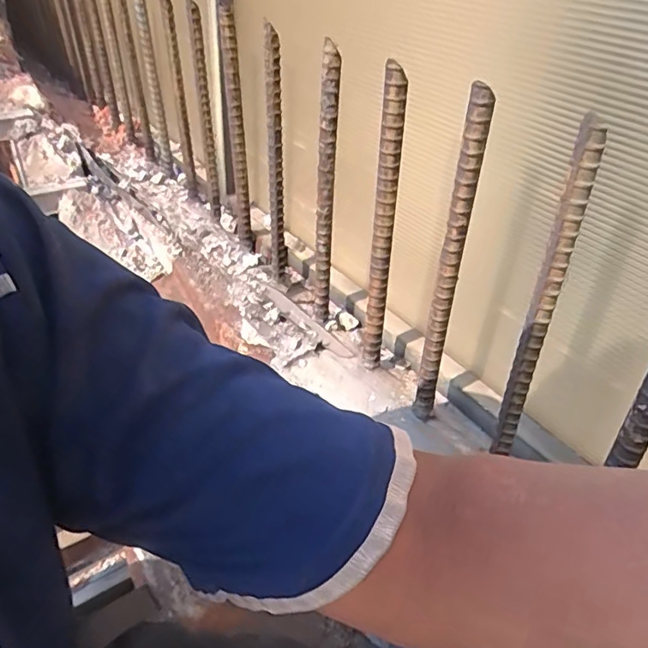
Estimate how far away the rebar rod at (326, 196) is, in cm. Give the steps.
Edges: (332, 40), (318, 321)
True size ≈ 32.4 cm
Size in the image = √((332 - 318)² + (321 - 40)²) = 281 px
Focal length ≈ 550 px
Distance = focal length · true size / size in the image = 550 · 32.4 / 281 = 63.4 cm
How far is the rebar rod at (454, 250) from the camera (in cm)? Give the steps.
Edges: (486, 84), (419, 417)
True size ≈ 30.9 cm
Size in the image = √((486 - 419)² + (417 - 84)²) = 340 px
Distance = focal length · true size / size in the image = 550 · 30.9 / 340 = 50.0 cm
